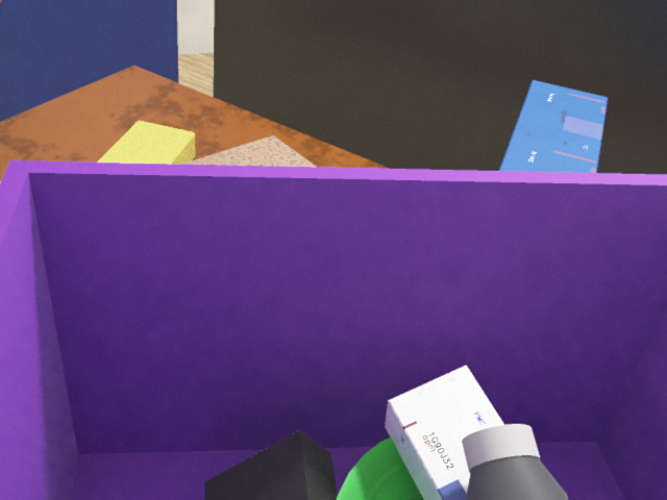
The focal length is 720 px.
Question: how far away is the surface at (32, 461) from the camera in this shot
Answer: Approx. 0.339 meters.

Question: i need the depth for the surface at (640, 363)
Answer: Approx. 0.470 meters.

Question: What depth would a depth sensor at the camera report for the surface at (256, 420)?
Answer: Approx. 0.460 meters.

Question: How far does the camera sit from the surface at (113, 484)?
Answer: Approx. 0.446 meters.

